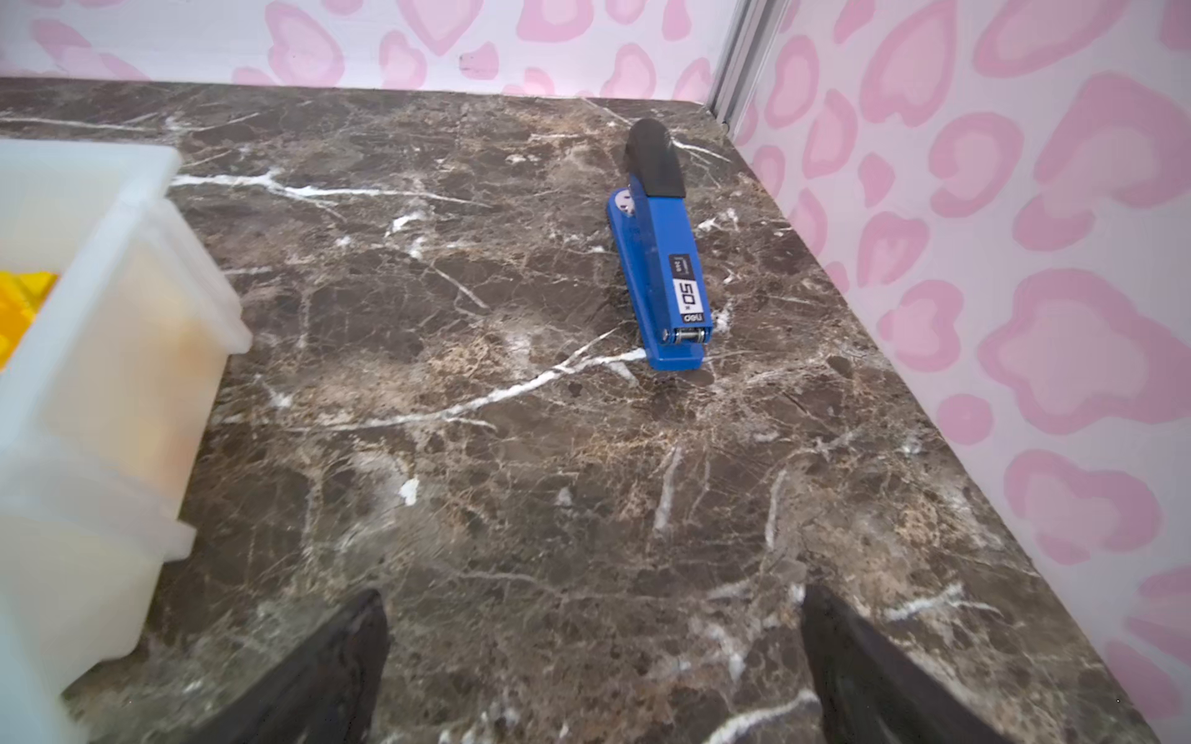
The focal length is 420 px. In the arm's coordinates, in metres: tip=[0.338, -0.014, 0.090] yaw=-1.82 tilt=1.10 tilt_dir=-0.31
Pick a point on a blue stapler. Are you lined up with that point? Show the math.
Blue stapler: pixel (647, 208)
Spot straight below the gripper: (562, 647)
Error right in the picture ≈ 0.041 m
Error up in the picture ≈ 0.201 m
Picture right, in the arm's axes = (cos(yaw), sin(yaw)) = (cos(-1.82), sin(-1.82)) = (-0.247, -0.969)
Picture up, in the arm's axes = (-sin(yaw), cos(yaw)) = (0.969, -0.247)
Move = error right × picture right + error up × picture up = 0.041 × (-0.247, -0.969) + 0.201 × (0.969, -0.247) = (0.185, -0.089) m
Goal = tip + move = (0.338, -0.014) + (0.185, -0.089) = (0.523, -0.103) m
Distance to move = √(0.185² + (-0.089)²) = 0.205 m
Lined up (within 0.02 m)? 0.205 ≥ 0.02, so no
